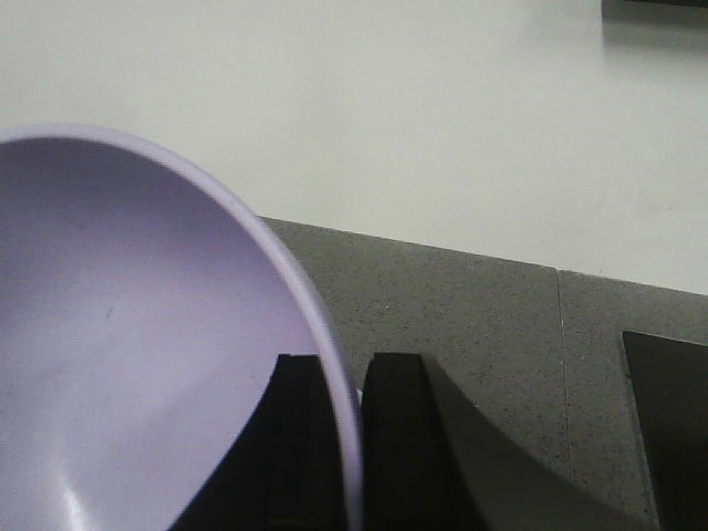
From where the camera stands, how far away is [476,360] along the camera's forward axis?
532mm

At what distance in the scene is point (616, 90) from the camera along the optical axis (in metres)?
0.558

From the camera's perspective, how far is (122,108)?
2.426ft

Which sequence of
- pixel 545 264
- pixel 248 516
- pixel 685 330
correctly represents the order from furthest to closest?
1. pixel 545 264
2. pixel 685 330
3. pixel 248 516

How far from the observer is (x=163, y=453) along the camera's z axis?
0.511 feet

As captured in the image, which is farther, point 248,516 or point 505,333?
point 505,333

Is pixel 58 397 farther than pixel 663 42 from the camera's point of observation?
No

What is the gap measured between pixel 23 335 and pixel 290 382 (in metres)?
0.100

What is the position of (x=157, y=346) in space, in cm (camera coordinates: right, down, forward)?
(-5.7, 2.9, 15.9)

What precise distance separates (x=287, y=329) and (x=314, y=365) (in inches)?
1.39

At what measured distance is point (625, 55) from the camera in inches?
21.30

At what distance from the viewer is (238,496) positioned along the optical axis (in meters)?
0.071

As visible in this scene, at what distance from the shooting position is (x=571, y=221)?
63.8cm

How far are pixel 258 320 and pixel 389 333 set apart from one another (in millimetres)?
426

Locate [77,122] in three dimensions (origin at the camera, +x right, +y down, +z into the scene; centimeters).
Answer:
(-38.4, -17.3, 77.0)

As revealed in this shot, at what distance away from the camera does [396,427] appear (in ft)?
0.294

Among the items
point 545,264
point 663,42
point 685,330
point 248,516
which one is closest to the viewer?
point 248,516

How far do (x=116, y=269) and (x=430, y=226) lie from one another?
22.33 inches

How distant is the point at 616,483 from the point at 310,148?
0.479 meters

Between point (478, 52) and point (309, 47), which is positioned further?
point (309, 47)

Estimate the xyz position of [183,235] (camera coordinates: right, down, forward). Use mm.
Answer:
(-44, -3, 141)

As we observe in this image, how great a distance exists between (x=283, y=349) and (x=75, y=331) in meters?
0.065

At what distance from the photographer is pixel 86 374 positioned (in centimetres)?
16.1
